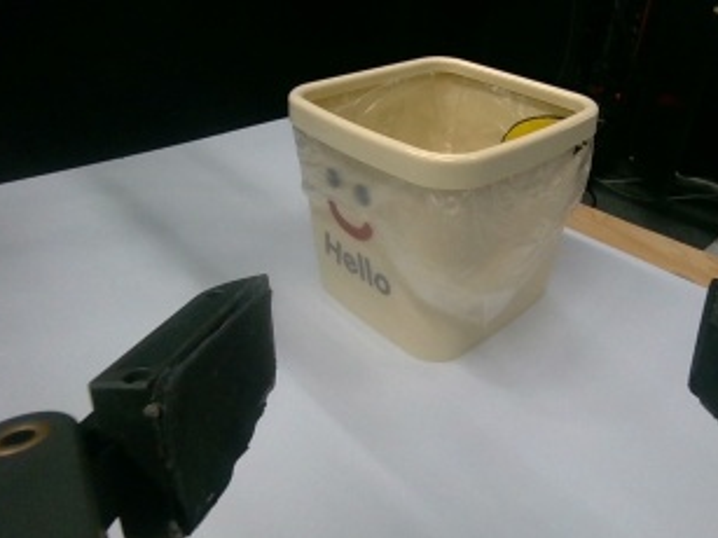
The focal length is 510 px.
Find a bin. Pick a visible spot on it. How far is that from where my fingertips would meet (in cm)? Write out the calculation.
Where the fingertips would meet: at (471, 310), depth ≈ 11.2 cm
Bin: at (445, 228), depth ≈ 26.8 cm
Ahead = object depth − fingertip depth = 26.8 − 11.2 = 15.6 cm
Right of the fingertips ≈ -0.2 cm
Down from the fingertips ≈ -3.4 cm
Distance = √(ahead² + right² + down²) = √(15.6² + (-0.2)² + (-3.4)²) = 16.0 cm
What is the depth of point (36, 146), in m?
0.582
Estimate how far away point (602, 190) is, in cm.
205.7
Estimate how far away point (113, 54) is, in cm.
61.7
